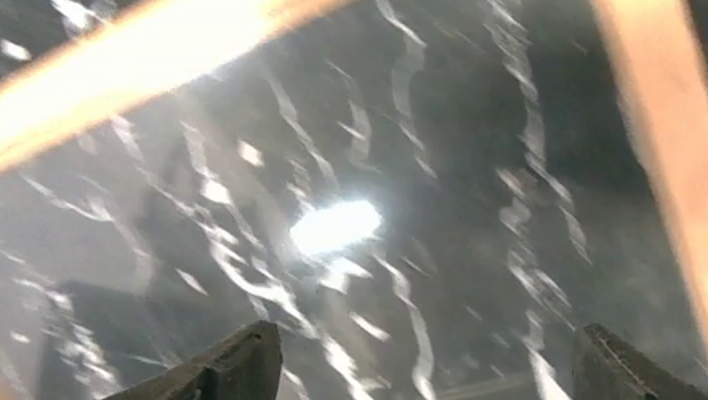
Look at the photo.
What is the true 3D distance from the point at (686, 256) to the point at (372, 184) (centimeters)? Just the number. 9.4
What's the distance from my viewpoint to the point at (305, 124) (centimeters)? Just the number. 21.6
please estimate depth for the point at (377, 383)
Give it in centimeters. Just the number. 24.2
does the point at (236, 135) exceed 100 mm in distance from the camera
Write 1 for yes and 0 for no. 1
